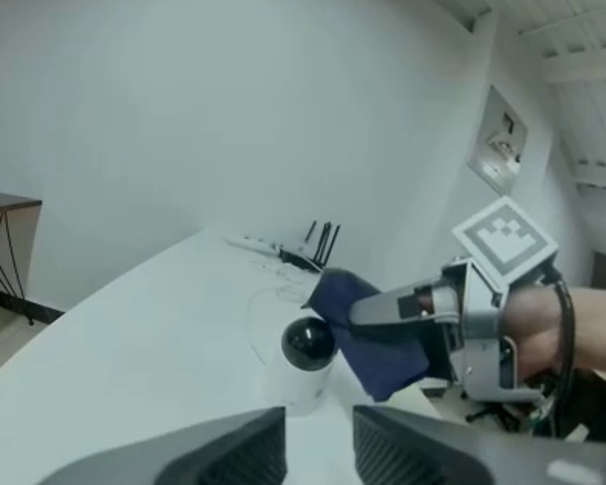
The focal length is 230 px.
Out of point x=346, y=465 and point x=195, y=299, the one further from the camera is point x=195, y=299.
From point x=346, y=465 to point x=195, y=299 it is 0.379m.
The actual distance between point x=479, y=245 and point x=381, y=244 is close to 1.145m.
